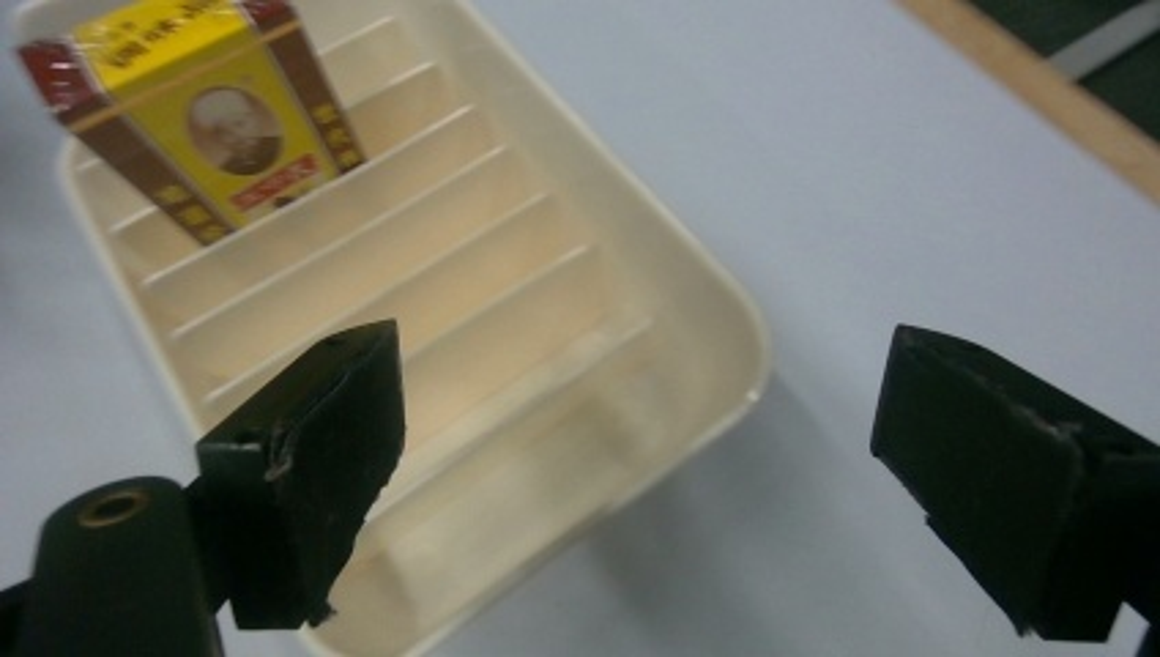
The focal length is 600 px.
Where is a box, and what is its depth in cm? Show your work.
Position in the image: (181, 83)
Opposite edges: (98, 154), (311, 48)
Size in the image = sqrt((311 - 98)^2 + (154 - 48)^2) = 238 px
Physical size ≈ 5.7 cm
Distance = focal length * physical size / size in the image = 600 * 5.7 / 238 = 14.4 cm
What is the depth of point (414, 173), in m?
0.207
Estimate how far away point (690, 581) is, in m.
0.214
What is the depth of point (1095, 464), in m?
0.060
